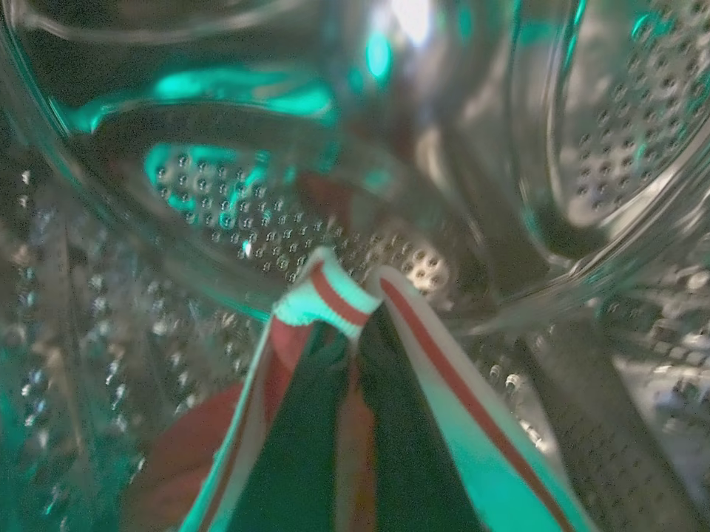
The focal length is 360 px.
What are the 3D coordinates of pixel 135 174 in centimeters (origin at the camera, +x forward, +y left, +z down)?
(26.3, 15.9, -6.7)

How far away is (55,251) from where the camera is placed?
8.61 inches

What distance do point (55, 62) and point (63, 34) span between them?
0.054ft

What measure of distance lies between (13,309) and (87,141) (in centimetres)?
11.4

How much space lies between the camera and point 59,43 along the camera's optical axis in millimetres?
198

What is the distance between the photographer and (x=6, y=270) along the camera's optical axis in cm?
18.9

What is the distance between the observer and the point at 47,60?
196mm

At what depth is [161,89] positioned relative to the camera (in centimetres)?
24.7

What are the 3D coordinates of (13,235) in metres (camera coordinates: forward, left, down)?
(0.197, 0.187, -0.017)

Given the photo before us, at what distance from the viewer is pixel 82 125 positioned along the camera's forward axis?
0.753 feet

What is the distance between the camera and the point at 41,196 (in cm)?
21.5

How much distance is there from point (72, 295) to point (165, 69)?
15.7 cm

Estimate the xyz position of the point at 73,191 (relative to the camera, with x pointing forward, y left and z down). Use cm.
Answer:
(23.5, 18.3, -4.9)

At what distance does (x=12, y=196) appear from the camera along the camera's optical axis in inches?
7.79

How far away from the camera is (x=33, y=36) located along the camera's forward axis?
0.605 ft
